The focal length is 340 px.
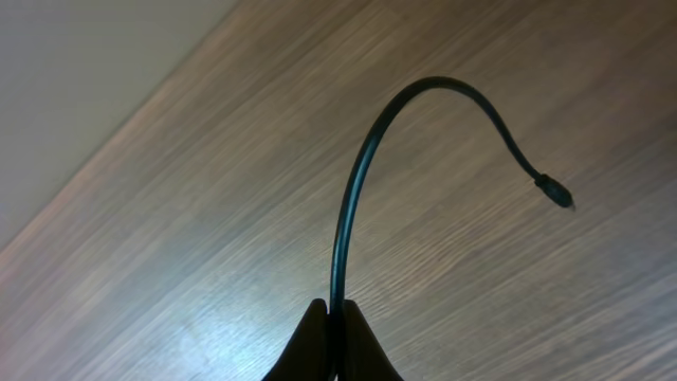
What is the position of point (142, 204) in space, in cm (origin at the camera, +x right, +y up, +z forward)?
(-23.8, -1.9, 42.1)

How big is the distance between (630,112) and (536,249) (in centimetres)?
12.8

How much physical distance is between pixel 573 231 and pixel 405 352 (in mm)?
167

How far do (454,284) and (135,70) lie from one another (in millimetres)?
422

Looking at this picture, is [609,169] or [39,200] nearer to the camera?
[609,169]

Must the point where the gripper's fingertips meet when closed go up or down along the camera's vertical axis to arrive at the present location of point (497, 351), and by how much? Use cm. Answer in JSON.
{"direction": "down", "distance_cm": 9.3}

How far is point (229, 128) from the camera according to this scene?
0.393 meters

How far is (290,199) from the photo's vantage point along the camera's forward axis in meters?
0.352

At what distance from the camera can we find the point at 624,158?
0.260m

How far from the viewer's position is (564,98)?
0.281m

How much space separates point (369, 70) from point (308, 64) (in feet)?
0.232

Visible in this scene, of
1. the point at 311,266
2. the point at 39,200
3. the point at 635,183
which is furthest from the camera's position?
the point at 39,200

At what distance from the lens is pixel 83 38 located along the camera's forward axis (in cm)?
34.5

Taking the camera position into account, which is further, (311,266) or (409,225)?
(311,266)

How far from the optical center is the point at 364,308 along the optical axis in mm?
309

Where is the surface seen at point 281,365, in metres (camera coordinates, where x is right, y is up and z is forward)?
(-0.009, -0.031, 0.060)

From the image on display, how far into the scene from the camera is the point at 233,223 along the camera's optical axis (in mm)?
371

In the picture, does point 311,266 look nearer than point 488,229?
No

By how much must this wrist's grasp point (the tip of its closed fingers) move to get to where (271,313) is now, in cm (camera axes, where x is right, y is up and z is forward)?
(-6.3, -8.8, 24.4)

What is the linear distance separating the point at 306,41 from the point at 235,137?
5.19 inches

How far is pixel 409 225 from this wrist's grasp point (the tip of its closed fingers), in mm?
223

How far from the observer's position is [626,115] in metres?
0.264

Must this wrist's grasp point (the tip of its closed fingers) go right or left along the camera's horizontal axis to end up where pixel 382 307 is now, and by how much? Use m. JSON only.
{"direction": "right", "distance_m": 0.042}

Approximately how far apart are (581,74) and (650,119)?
59 mm

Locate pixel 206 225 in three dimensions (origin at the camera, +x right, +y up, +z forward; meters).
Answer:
(-0.143, -0.041, 0.382)

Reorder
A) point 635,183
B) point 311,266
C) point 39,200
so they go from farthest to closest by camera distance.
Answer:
1. point 39,200
2. point 311,266
3. point 635,183

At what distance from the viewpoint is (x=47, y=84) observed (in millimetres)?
360
